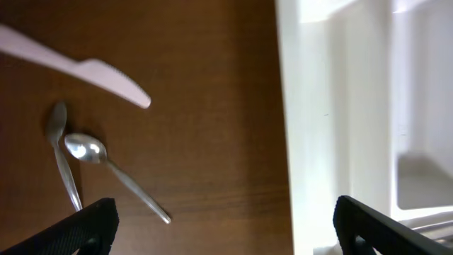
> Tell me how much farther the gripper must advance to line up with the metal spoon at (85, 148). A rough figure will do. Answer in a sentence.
I'd say 14 centimeters.
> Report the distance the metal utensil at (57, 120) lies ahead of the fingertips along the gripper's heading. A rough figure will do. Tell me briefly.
Approx. 15 centimeters.
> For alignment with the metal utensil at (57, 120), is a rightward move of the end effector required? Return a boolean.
False
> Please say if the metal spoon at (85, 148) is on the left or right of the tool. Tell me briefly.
Left.
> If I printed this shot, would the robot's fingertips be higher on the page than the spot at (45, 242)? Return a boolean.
True.
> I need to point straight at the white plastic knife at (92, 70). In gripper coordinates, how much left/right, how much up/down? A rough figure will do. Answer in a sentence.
Shift 14 centimeters to the left and 2 centimeters up.
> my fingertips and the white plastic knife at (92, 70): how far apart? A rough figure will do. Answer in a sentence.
That's about 22 centimeters.
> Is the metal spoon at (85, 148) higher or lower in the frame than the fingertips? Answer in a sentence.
In the frame, the metal spoon at (85, 148) appears higher than the fingertips.
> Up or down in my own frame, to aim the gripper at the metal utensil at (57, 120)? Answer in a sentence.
In the tool frame, pointing straight at the metal utensil at (57, 120) requires the gripper to move down.
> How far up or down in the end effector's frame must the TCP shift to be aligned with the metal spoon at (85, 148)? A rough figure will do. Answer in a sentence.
For the arm to point straight at the metal spoon at (85, 148), its up/down shift in the gripper frame is 6 centimeters down.
